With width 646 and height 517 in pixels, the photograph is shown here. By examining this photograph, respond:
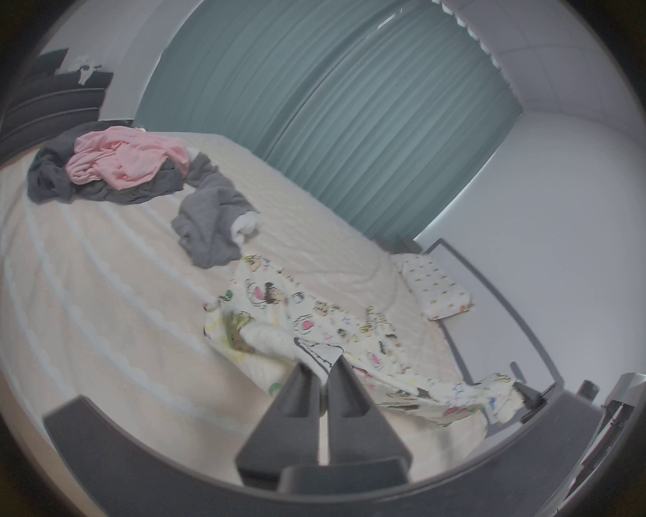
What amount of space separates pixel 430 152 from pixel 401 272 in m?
1.145

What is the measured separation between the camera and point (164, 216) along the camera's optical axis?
11.20 inches

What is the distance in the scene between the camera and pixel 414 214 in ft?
5.405

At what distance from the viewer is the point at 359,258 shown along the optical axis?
0.899 meters

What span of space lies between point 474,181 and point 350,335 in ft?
6.660

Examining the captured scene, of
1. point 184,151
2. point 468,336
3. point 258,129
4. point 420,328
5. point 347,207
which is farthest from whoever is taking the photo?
point 347,207

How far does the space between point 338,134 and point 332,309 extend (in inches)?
55.35

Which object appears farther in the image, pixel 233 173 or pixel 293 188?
pixel 293 188

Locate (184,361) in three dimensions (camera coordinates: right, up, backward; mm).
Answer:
(-169, -127, -161)

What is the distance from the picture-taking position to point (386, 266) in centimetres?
112.8

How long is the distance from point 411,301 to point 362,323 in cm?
64.3

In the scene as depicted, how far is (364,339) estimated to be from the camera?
432mm

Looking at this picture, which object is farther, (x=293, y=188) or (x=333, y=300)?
(x=293, y=188)

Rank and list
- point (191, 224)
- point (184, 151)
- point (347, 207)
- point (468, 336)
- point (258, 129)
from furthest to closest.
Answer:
point (347, 207)
point (258, 129)
point (468, 336)
point (184, 151)
point (191, 224)

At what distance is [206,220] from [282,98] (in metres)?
1.446

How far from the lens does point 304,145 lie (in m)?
1.288

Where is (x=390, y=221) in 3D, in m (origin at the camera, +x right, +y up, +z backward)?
(0.696, 0.380, -1.698)

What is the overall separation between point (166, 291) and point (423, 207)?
1.972m

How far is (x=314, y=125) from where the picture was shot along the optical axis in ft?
3.934

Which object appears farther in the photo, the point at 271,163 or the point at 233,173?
the point at 271,163

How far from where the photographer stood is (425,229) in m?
1.714

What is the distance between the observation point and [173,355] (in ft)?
0.518

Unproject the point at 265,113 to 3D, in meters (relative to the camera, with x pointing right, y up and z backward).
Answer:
(-0.453, 1.177, -1.126)
